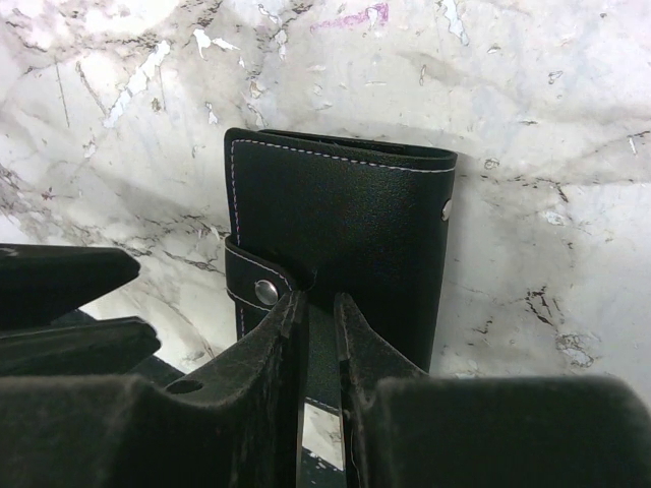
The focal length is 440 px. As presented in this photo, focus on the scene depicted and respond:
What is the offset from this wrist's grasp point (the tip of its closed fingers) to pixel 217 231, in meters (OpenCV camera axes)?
(-0.045, -0.025, 0.044)

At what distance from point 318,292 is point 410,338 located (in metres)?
0.035

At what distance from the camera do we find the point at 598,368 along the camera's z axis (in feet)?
0.429

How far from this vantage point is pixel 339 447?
20.5cm

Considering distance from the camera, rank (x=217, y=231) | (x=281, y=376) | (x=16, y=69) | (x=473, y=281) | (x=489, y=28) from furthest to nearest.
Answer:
(x=16, y=69) → (x=217, y=231) → (x=473, y=281) → (x=489, y=28) → (x=281, y=376)

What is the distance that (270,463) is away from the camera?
7.4cm

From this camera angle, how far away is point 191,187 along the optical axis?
19.2cm

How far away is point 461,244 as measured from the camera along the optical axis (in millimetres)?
139

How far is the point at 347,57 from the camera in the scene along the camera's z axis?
0.136m

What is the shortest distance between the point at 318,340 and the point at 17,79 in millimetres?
206

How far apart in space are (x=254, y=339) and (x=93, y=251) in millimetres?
73

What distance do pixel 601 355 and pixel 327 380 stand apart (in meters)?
0.094

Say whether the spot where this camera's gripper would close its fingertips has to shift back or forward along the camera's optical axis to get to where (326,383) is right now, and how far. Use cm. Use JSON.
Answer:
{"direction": "forward", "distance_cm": 2.3}

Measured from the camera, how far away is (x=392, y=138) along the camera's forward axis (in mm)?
138

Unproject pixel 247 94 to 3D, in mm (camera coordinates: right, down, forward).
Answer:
(-28, -54, 160)

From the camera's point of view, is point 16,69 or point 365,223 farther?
point 16,69

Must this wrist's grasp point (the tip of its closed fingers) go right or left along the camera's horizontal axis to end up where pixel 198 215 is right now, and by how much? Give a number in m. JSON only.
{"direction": "left", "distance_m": 0.054}

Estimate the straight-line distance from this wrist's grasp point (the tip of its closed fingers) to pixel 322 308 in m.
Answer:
0.007

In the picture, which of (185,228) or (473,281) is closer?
(473,281)

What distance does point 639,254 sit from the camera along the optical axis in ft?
0.376

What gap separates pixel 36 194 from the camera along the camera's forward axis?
0.260 metres

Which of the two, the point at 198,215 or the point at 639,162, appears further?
the point at 198,215

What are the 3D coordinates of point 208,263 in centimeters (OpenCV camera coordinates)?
(-5.4, 0.9, 20.4)

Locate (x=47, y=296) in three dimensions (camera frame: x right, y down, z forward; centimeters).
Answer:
(-8.8, 1.7, 14.0)

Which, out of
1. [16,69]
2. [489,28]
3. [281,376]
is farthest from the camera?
[16,69]

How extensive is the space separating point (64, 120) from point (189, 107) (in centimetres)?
8.8

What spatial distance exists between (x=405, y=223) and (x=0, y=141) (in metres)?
0.255
